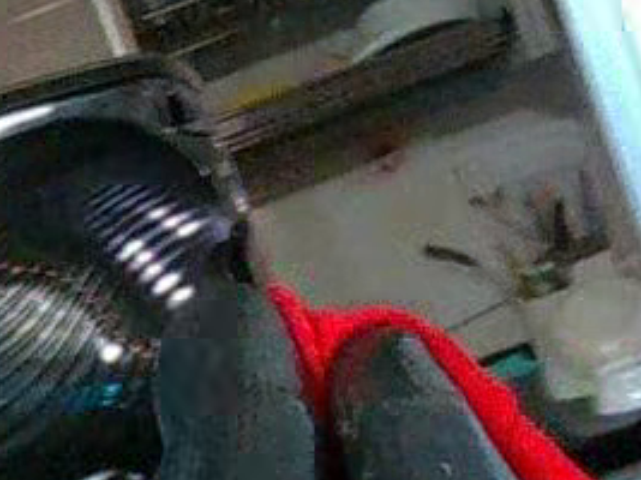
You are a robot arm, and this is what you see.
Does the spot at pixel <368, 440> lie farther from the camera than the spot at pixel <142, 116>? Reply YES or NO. NO.
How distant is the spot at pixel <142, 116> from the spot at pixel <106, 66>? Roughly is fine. 5 centimetres.
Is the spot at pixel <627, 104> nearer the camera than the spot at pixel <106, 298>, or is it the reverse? The spot at pixel <627, 104>.
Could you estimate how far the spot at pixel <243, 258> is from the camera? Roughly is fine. 75 centimetres.
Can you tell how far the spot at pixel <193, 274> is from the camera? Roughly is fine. 73 centimetres.
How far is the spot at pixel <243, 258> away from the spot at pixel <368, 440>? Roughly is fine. 68 centimetres.
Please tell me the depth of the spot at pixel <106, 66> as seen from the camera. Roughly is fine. 77 centimetres.
